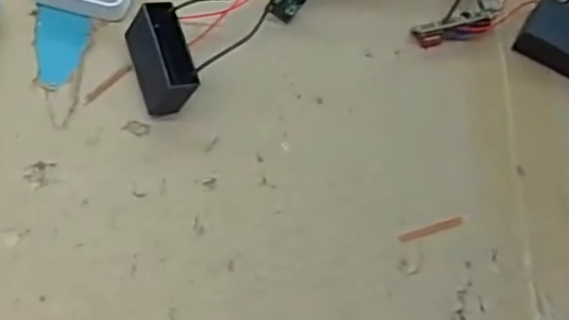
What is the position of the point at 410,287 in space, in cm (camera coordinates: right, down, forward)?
(5.4, 5.6, 32.5)

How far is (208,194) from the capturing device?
327mm

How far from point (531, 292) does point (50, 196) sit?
225 mm

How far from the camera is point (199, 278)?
0.310m

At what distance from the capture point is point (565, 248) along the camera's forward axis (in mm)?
346

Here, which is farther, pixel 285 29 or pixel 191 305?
pixel 285 29

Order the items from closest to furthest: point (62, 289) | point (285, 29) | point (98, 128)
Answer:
point (62, 289) → point (98, 128) → point (285, 29)

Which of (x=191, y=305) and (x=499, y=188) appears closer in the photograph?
(x=191, y=305)

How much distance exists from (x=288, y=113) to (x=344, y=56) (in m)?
0.046

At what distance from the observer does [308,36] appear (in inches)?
14.26

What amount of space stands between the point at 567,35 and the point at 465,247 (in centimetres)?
12.9

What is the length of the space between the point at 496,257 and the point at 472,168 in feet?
0.146

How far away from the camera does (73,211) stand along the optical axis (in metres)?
0.312

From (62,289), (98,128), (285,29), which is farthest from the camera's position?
(285,29)

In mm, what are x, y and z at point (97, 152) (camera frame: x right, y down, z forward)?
(-92, -3, 324)

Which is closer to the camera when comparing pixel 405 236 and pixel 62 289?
pixel 62 289

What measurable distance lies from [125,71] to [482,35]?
19.2cm

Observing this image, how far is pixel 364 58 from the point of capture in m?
0.366

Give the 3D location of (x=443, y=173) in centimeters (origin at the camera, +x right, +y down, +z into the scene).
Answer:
(7.6, 0.6, 35.2)

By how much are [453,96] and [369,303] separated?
0.117 metres

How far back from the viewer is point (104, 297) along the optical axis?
11.84 inches

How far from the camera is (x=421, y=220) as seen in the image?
1.111 feet

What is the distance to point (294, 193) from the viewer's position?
0.333 meters
